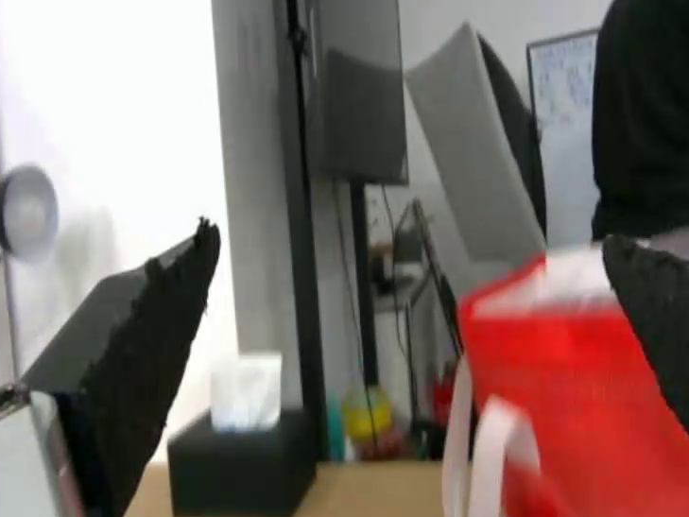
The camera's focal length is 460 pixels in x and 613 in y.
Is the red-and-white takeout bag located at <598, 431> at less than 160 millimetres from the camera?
No.
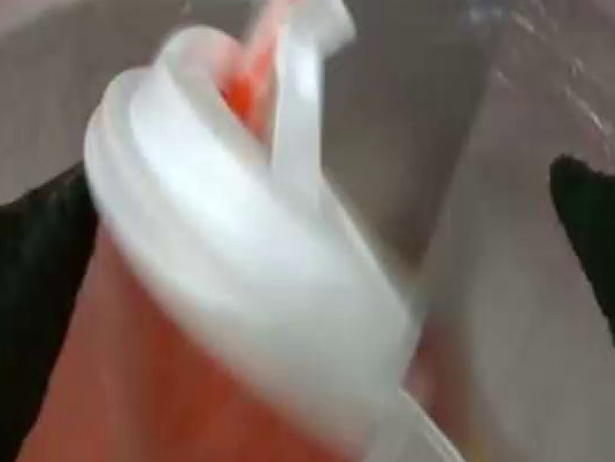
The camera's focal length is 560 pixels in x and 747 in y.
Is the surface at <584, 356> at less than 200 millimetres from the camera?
No.
